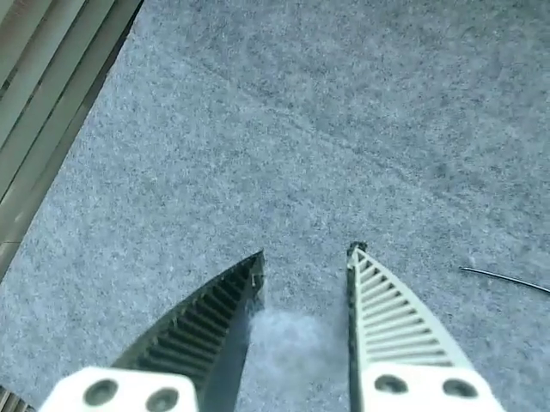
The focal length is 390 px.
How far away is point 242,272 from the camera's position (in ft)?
0.410

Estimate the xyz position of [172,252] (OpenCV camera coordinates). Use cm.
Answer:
(-7.7, 3.6, 29.4)

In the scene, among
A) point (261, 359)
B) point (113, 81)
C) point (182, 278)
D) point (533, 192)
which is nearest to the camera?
point (533, 192)

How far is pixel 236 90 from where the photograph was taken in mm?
288

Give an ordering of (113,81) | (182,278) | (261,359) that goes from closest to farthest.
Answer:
1. (261,359)
2. (182,278)
3. (113,81)

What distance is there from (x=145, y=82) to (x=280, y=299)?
0.201m

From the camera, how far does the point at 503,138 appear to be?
23.2 centimetres

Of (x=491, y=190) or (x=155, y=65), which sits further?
(x=155, y=65)

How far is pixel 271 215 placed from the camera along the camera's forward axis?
0.272 metres

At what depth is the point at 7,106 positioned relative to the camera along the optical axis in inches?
12.00

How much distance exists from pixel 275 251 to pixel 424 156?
115mm

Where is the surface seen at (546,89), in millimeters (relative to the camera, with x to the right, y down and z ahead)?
(159, -68, 227)

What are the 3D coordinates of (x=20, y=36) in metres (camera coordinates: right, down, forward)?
(-0.189, -0.126, 0.288)

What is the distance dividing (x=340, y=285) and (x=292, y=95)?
0.443 feet

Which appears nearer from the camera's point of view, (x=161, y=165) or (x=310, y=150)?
(x=310, y=150)

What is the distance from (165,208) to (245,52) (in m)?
0.131

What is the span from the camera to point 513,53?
234 millimetres

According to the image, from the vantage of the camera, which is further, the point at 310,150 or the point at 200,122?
the point at 200,122

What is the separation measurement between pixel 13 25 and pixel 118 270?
19.6cm

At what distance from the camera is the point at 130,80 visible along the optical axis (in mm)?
318

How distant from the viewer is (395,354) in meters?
0.085

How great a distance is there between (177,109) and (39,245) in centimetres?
16.8

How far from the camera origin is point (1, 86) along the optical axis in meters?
0.294
